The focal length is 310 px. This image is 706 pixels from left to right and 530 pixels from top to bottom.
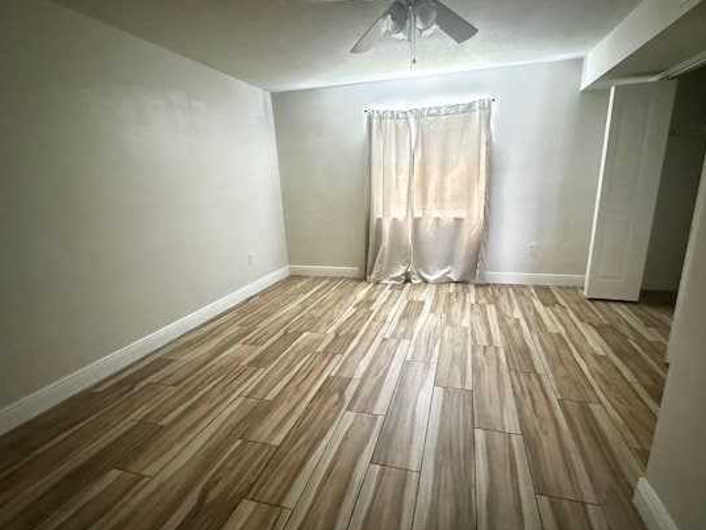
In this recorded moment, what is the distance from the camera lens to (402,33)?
182 cm

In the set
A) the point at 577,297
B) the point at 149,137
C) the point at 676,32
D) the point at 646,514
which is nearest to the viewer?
the point at 646,514

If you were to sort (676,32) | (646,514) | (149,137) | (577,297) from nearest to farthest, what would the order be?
(646,514), (676,32), (149,137), (577,297)

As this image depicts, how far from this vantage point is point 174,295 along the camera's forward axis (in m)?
2.73

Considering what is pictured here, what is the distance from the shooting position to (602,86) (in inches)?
107

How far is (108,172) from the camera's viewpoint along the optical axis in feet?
7.26

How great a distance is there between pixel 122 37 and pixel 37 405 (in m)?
2.38

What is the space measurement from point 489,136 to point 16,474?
4.09 meters

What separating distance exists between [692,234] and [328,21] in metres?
2.73

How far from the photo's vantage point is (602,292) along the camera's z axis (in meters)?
2.91

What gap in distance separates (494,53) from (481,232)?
5.40 ft

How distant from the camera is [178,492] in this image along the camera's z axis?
135 cm

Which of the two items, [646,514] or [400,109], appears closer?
[646,514]

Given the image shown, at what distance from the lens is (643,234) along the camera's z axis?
2.71m

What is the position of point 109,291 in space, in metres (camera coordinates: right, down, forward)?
(-1.64, 0.19, 2.25)

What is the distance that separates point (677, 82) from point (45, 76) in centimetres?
476

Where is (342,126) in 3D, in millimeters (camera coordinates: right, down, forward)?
(-99, -1608, 3688)

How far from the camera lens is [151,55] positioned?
8.08 ft

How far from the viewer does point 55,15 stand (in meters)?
1.91

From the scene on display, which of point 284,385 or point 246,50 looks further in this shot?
point 246,50

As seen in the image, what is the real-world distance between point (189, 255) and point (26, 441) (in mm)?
1535

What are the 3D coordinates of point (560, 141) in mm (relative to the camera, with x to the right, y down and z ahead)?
(2139, -1258, 3048)

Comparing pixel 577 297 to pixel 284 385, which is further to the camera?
pixel 577 297
